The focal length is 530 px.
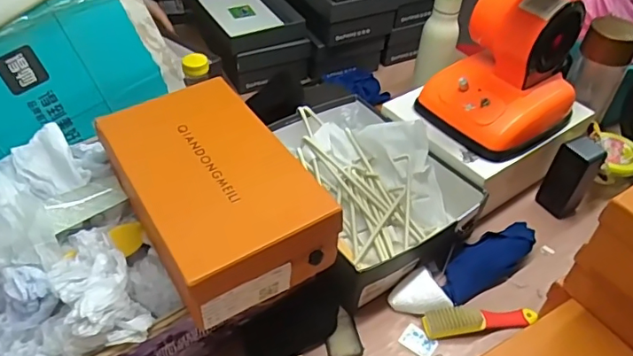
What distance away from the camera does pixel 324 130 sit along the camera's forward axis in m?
0.874

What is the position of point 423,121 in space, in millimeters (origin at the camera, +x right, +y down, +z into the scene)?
(169, -89, 839)

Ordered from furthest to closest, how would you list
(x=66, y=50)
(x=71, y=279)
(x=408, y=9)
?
(x=408, y=9), (x=66, y=50), (x=71, y=279)

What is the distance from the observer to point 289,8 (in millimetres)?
1105

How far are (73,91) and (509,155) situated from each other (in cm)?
62.3

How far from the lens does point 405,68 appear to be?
111.9 cm

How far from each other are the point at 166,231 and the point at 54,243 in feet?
0.560

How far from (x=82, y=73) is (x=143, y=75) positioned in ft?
0.262

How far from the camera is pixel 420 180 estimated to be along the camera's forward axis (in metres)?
0.826

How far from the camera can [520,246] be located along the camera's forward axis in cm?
76.9

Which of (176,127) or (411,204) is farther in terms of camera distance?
(411,204)

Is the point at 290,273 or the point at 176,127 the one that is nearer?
the point at 290,273

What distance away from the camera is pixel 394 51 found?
1126 millimetres

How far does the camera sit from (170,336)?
57.9 cm

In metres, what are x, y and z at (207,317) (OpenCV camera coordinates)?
(-0.108, 0.138, 0.523)

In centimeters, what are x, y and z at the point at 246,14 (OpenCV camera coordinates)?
(-14.8, -34.8, 112.6)

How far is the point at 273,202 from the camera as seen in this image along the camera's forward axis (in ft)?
1.794

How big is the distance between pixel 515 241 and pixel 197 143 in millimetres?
473

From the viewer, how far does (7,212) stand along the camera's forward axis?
0.618m

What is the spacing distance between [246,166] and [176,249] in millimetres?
125

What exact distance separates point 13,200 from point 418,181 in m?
0.556

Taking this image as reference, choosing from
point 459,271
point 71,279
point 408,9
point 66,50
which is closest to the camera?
point 71,279

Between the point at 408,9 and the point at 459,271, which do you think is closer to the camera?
the point at 459,271
